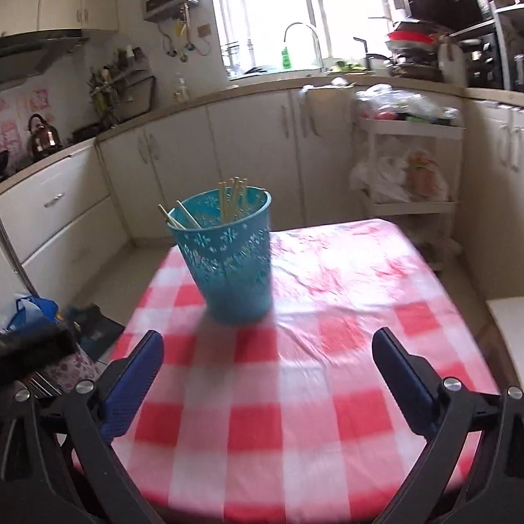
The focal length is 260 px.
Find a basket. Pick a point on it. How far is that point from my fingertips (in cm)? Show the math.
Where the fingertips would meet: pixel (270, 331), depth ≈ 12.9 cm
Basket: pixel (228, 259), depth ≈ 28.2 cm
Forward = object depth - fingertip depth = 28.2 - 12.9 = 15.3 cm
Right of the fingertips ≈ -4.6 cm
Down from the fingertips ≈ -3.8 cm
Distance = sqrt(forward^2 + right^2 + down^2) = sqrt(15.3^2 + (-4.6)^2 + (-3.8)^2) = 16.4 cm
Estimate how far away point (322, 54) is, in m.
1.133
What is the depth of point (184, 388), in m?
0.271
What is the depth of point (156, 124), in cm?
104.8
